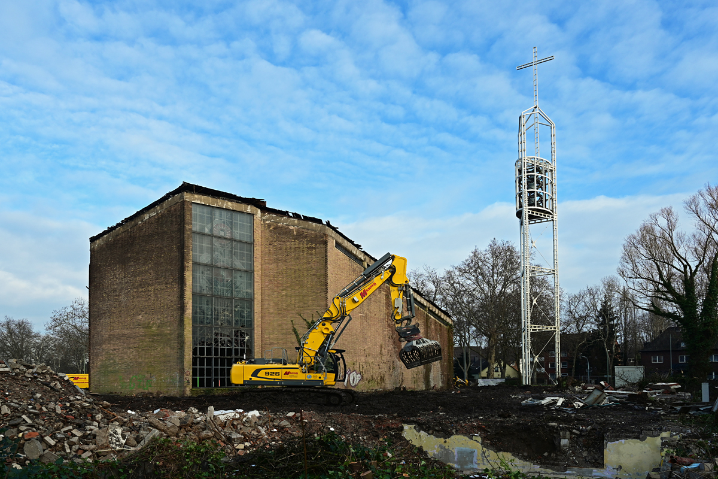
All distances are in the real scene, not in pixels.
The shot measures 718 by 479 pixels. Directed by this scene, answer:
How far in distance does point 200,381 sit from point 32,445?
14351mm

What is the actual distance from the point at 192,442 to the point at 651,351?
71385mm

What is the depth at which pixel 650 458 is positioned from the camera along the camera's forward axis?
424 inches

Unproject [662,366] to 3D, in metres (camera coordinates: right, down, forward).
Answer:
(37.42, 15.70, 67.69)

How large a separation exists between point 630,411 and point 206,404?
14.6 metres

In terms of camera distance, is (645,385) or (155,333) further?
(645,385)

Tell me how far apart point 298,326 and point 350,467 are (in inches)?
696

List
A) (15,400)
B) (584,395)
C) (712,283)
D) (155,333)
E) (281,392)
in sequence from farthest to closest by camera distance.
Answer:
(712,283) > (584,395) > (155,333) > (281,392) > (15,400)

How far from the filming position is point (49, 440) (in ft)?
29.9

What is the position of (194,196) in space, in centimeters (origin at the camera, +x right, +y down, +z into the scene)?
(-712, -185, 2377)

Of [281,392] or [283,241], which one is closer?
[281,392]

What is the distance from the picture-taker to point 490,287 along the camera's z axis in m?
55.0

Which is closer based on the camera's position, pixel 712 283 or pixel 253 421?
pixel 253 421

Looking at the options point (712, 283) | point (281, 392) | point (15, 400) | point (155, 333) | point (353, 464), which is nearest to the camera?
point (353, 464)

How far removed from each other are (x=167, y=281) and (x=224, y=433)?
46.6ft

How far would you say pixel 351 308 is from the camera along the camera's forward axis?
19.5m

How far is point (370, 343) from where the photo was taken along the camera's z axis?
2936 cm

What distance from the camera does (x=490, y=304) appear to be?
5434 centimetres

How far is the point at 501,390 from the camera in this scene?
1511 inches

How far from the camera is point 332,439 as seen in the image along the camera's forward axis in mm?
8586

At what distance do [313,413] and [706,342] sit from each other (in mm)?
29822

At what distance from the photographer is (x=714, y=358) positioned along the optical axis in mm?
60344

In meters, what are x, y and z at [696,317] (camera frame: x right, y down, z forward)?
(20.89, 4.83, 33.91)
